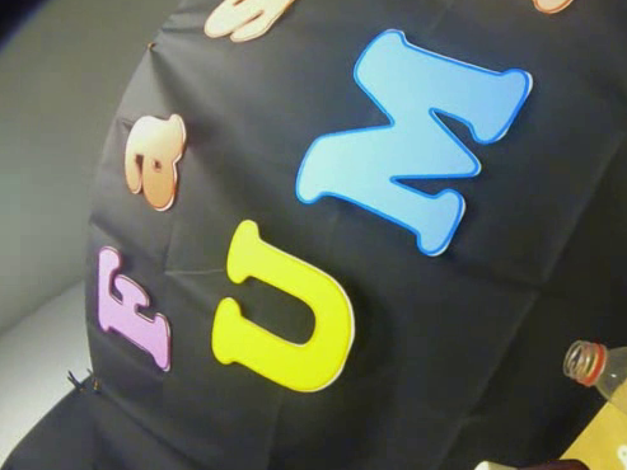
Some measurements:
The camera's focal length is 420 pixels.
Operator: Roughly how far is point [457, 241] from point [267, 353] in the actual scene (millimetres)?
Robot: Straight line: 448 mm.
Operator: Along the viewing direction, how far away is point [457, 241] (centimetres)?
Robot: Depth: 58.5 cm.
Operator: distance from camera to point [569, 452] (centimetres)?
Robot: About 43.6 cm from the camera.
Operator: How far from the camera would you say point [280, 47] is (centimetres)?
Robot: Estimated at 72.7 cm.
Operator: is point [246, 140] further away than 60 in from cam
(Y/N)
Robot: N
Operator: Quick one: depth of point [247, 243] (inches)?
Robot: Approximately 30.8 in.
